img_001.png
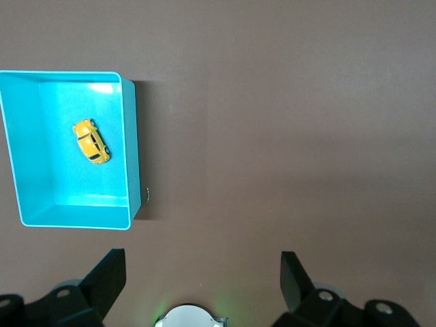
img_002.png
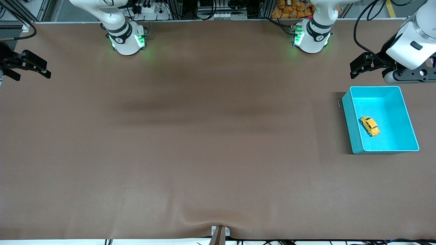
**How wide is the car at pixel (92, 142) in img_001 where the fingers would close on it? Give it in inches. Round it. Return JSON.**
{"estimate_in": 2}

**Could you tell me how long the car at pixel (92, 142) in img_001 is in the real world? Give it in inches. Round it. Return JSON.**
{"estimate_in": 4}

